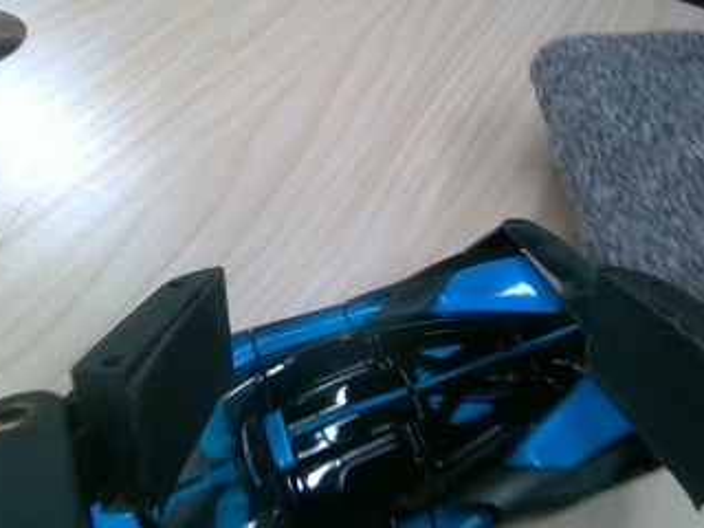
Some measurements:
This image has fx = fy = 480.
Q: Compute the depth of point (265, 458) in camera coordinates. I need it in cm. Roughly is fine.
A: about 8 cm
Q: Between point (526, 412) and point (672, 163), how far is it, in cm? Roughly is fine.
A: about 10 cm
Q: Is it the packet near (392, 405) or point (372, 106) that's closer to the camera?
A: the packet near (392, 405)
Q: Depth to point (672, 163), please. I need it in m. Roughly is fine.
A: about 0.14 m
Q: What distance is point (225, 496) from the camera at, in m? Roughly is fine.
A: about 0.08 m
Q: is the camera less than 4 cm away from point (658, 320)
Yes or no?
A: no
